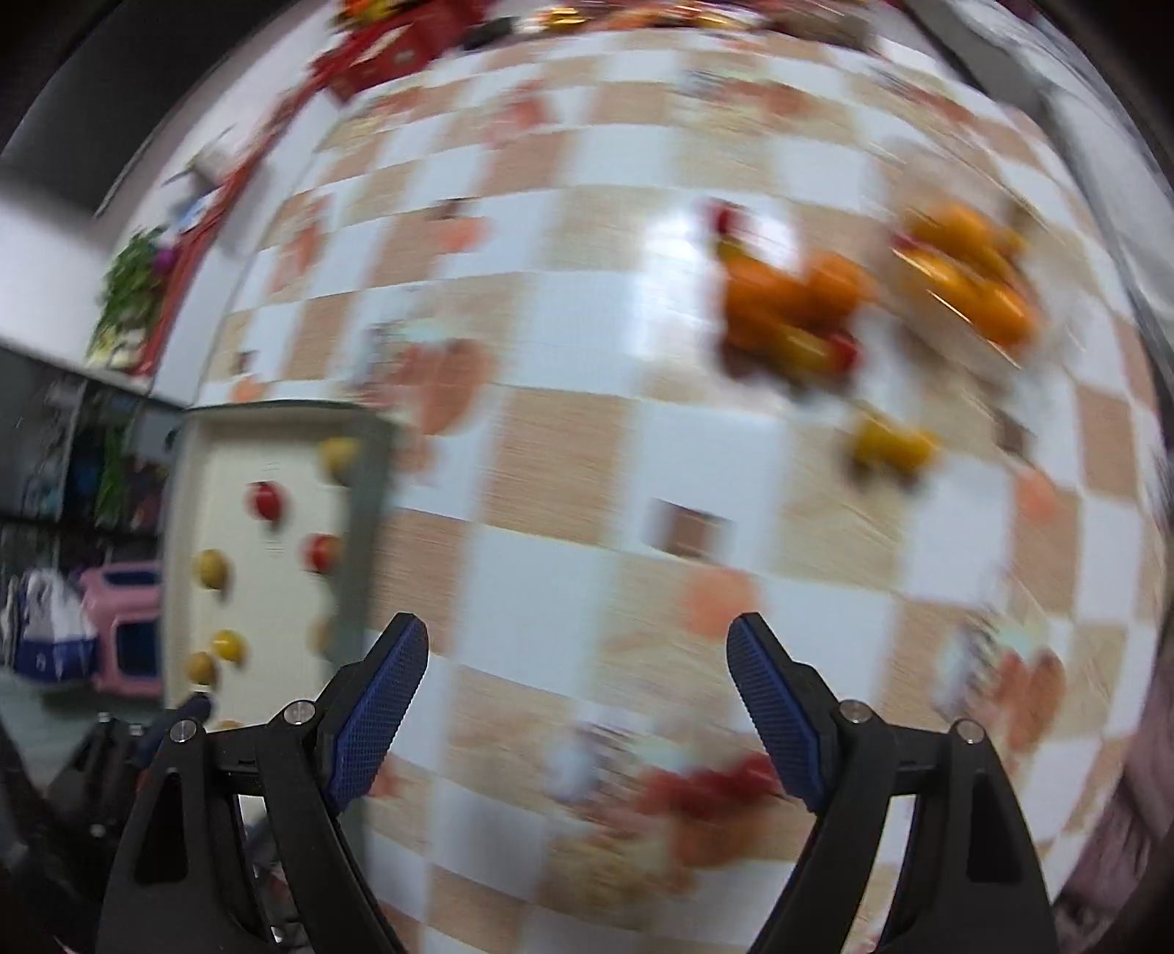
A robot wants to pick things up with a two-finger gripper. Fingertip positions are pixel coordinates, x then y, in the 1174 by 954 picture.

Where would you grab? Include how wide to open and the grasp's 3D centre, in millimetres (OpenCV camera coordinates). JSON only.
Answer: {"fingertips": [[230, 613], [241, 674]], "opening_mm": 42, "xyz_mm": [-230, 97, 230]}

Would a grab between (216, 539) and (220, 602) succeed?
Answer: Yes

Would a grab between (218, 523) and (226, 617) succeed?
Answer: Yes

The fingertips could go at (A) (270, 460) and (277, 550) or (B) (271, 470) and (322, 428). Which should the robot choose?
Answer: A

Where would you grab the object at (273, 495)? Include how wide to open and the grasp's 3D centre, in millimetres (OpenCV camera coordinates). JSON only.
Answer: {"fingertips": [[271, 538], [281, 467]], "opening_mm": 44, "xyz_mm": [-182, 1, 231]}

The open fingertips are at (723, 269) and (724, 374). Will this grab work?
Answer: Yes

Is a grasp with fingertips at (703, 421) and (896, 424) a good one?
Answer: No

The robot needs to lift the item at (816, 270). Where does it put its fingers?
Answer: [[701, 344], [878, 312]]

